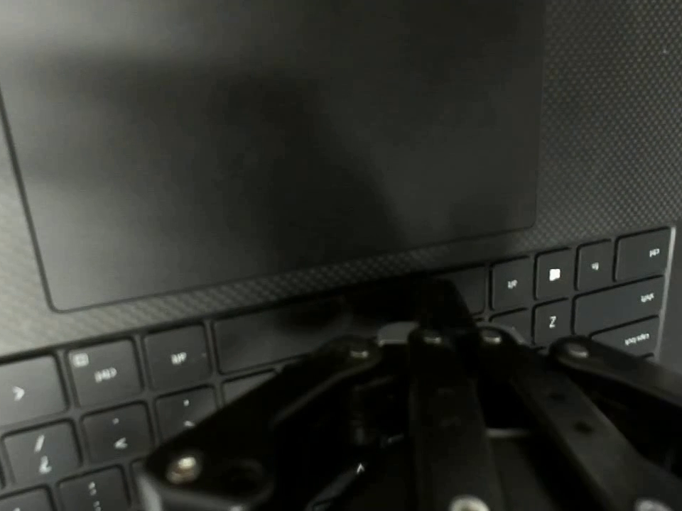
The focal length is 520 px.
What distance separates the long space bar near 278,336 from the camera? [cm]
Maybe 15.5 cm.
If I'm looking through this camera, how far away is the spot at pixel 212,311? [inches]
Somewhere near 5.7 in.
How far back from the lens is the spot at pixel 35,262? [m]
Roughly 0.126 m.
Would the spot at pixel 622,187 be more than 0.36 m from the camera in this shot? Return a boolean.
false
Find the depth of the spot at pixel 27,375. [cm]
I'd estimate 13.2 cm.
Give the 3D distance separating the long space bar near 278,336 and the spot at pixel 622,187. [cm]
Estimated: 13.5 cm.
